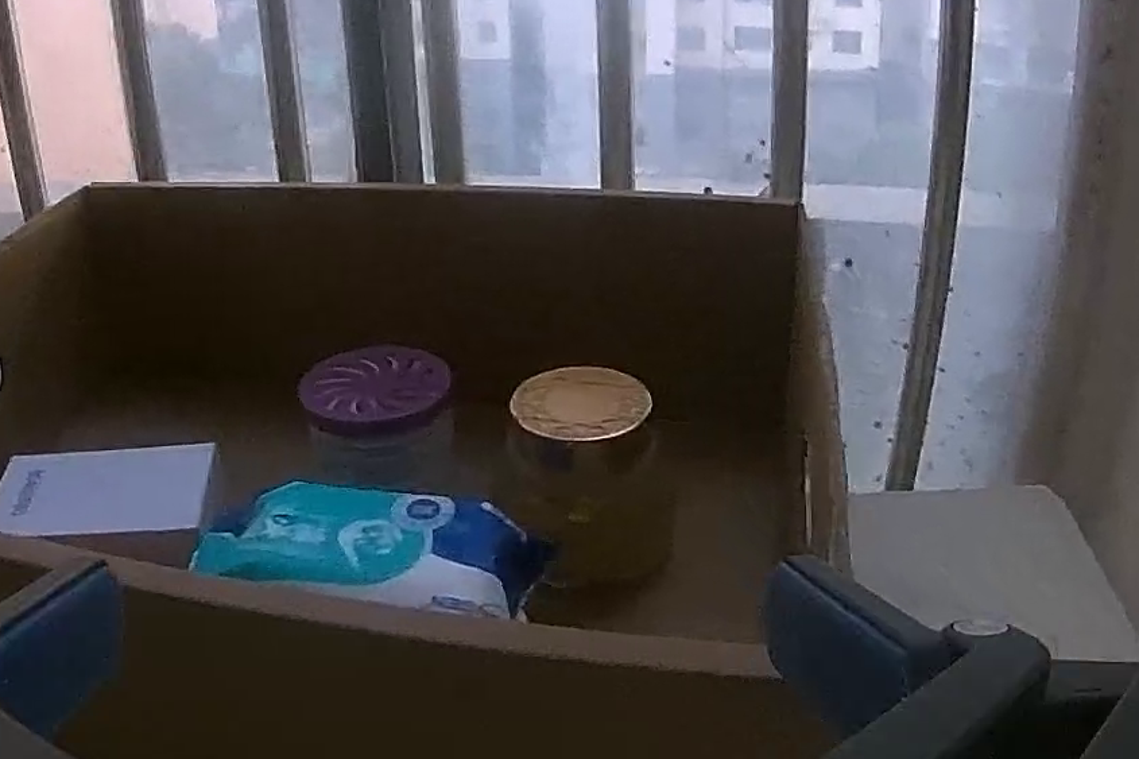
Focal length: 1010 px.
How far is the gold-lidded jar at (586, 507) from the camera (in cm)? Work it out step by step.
Physical span ≈ 9.5 cm
Opposite edges: (553, 369), (608, 600)
Span in the image = √((608 − 553)² + (600 − 369)²) = 237 px
Distance from the camera = focal length × physical span / span in the image = 1010 × 9.5 / 237 = 40.5 cm
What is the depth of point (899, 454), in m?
0.762
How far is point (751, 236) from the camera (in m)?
0.438
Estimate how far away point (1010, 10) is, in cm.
61.6
